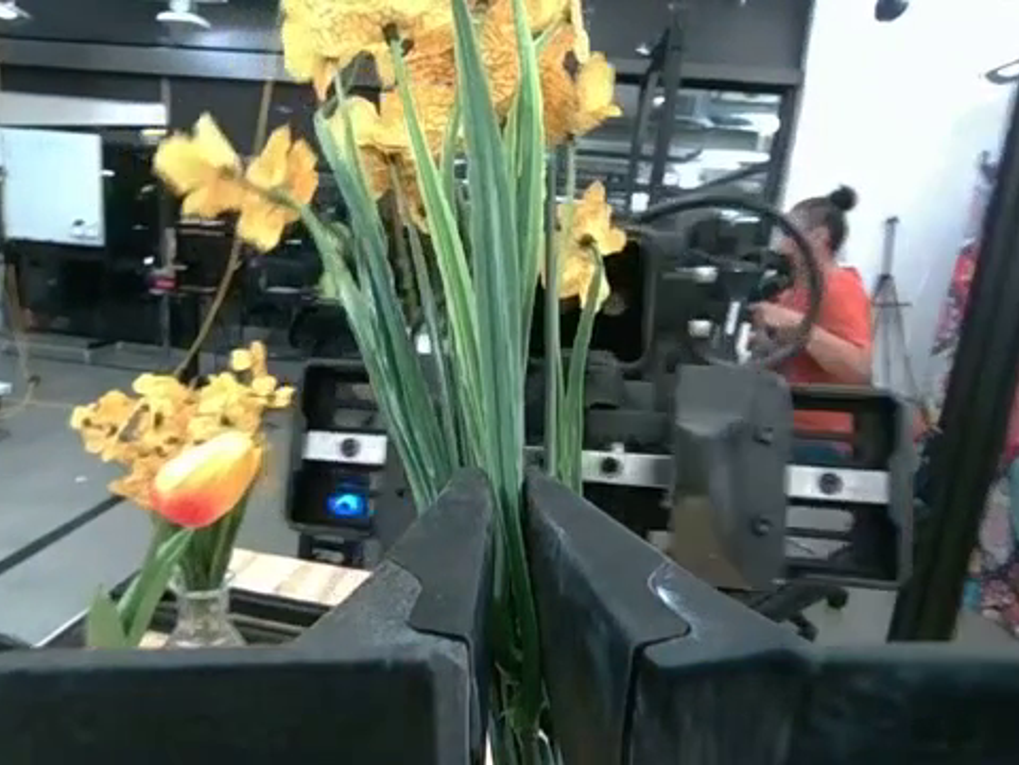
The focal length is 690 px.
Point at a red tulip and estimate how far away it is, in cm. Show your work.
Position in the image: (204, 479)
Edges: (159, 513), (258, 447)
Apparent size = sqrt((258 - 159)^2 + (513 - 447)^2) = 119 px
True size: about 4.9 cm
Depth = focal length * true size / apparent size = 690 * 4.9 / 119 = 28.4 cm
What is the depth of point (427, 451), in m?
0.126
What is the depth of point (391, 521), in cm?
19.2
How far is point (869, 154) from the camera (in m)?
3.946
